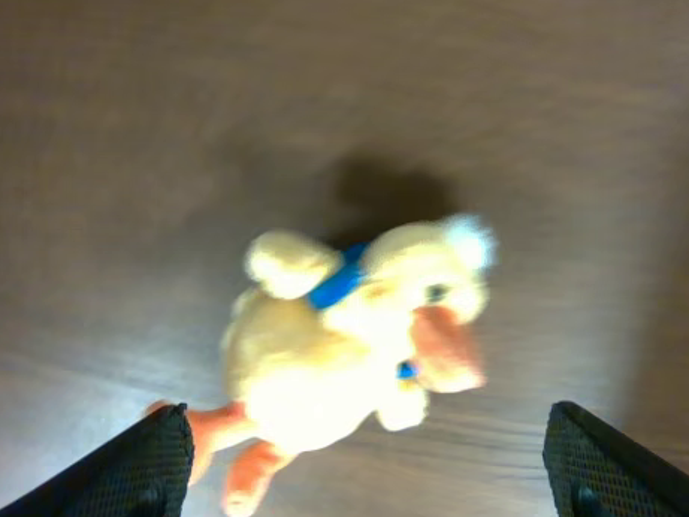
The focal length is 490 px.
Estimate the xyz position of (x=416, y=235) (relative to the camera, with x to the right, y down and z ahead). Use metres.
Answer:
(0.028, -0.009, 0.187)

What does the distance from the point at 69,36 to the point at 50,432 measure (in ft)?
0.74

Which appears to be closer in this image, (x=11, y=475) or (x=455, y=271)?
(x=455, y=271)

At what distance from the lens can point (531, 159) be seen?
0.21m

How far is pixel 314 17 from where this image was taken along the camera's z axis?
0.21 m

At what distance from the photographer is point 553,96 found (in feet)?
0.65

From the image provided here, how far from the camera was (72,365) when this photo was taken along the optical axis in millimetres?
286

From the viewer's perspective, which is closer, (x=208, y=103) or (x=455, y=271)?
(x=455, y=271)

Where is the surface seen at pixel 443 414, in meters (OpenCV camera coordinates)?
(0.050, 0.079, 0.243)

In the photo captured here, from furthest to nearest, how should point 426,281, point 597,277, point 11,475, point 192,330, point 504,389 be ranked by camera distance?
point 11,475 → point 192,330 → point 504,389 → point 597,277 → point 426,281

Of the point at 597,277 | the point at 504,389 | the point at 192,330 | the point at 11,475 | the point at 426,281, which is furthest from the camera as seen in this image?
the point at 11,475

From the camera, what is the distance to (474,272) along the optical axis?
18.9 cm

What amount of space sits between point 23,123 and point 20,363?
5.48 inches

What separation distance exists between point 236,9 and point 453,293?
0.16 m

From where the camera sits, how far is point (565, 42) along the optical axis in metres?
0.19

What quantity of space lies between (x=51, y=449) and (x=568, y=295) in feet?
1.02

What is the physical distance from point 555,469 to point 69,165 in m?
0.26

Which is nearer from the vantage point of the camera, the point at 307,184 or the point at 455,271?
the point at 455,271

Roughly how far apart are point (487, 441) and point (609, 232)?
118mm

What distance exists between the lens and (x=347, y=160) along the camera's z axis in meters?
0.22

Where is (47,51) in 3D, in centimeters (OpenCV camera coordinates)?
(-14.5, -10.2, 24.5)

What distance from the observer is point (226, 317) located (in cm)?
25.7

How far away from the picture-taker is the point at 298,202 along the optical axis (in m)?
0.23
